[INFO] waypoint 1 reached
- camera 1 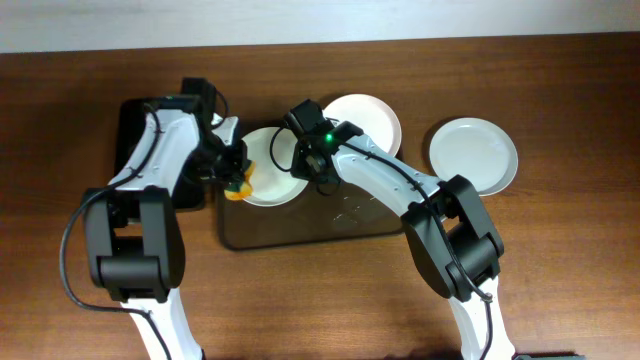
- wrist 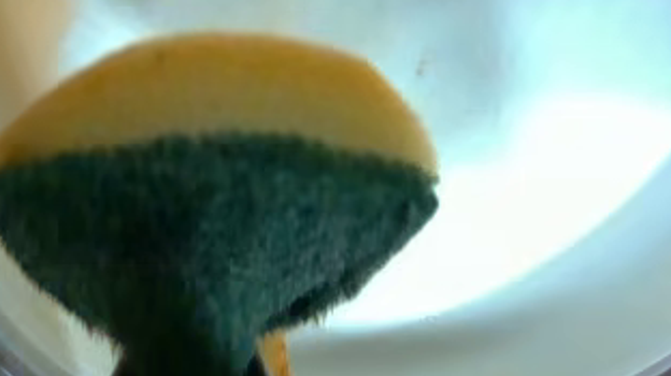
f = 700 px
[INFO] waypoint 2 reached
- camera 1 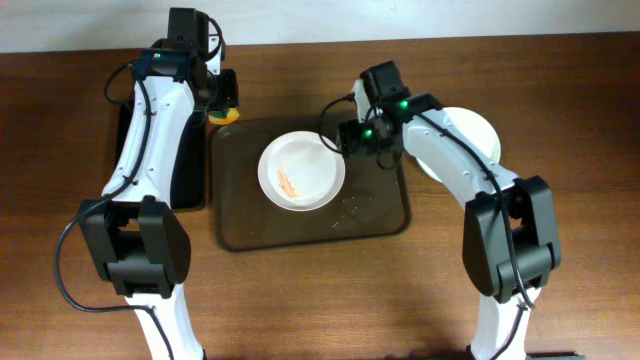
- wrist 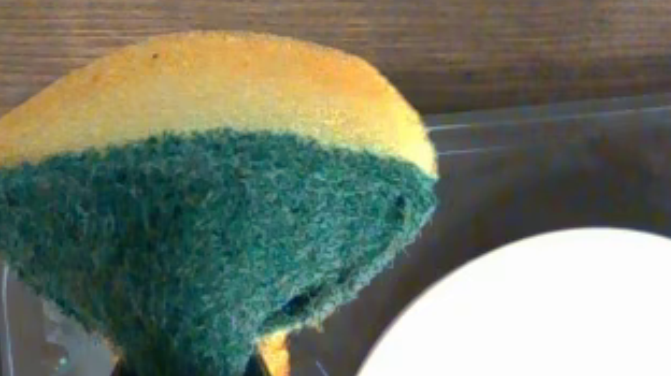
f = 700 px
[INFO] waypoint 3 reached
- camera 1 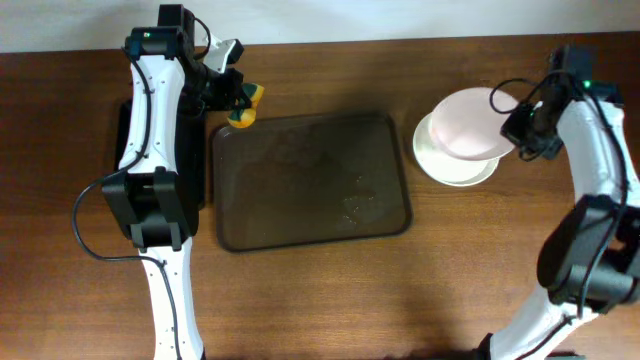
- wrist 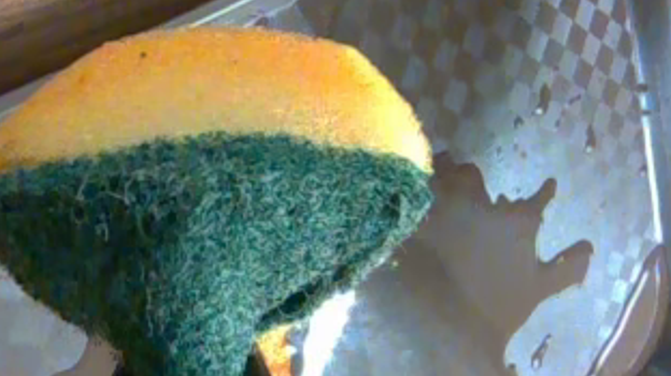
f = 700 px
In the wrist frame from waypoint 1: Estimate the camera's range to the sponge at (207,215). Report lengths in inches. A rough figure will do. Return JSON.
{"result_in": 3}

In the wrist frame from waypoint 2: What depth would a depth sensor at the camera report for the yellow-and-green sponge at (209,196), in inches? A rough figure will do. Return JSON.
{"result_in": 3}

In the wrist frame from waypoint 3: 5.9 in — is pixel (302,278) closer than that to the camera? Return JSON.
{"result": true}

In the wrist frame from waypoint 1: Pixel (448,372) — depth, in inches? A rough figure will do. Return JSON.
{"result_in": 8}

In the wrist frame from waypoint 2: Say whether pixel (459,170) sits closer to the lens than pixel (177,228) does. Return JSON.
{"result": false}

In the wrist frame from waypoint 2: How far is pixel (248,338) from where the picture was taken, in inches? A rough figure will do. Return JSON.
{"result_in": 3}

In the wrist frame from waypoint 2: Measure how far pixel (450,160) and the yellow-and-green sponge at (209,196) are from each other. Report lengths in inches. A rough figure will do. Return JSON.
{"result_in": 8}

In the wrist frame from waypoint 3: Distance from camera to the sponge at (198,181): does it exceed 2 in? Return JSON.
{"result": true}

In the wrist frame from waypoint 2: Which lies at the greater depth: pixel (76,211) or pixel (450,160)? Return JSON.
{"result": "pixel (450,160)"}

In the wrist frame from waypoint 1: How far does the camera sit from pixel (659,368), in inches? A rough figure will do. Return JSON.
{"result_in": 10}

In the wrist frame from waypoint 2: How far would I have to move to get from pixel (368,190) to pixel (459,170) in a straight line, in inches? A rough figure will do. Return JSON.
{"result_in": 8}

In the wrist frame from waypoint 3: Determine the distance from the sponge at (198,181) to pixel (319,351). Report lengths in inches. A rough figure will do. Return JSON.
{"result_in": 9}

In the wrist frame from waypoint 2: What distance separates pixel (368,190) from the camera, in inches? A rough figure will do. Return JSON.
{"result_in": 3}

